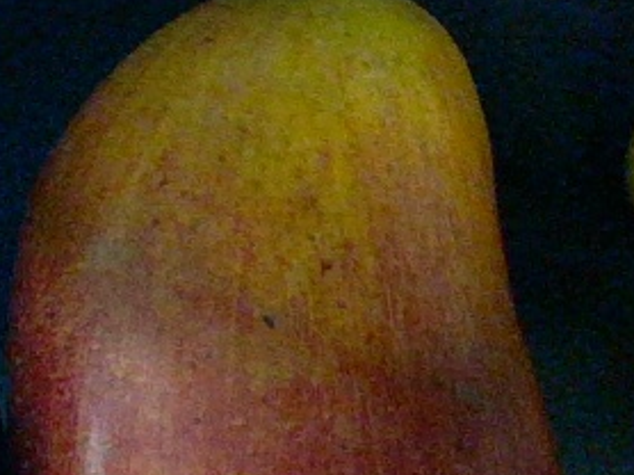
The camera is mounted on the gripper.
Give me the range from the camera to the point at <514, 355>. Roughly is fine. 4 inches
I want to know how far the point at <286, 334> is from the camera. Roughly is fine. 3 inches
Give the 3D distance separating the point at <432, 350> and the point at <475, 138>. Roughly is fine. 1 inch
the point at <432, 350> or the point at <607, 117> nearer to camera the point at <432, 350>
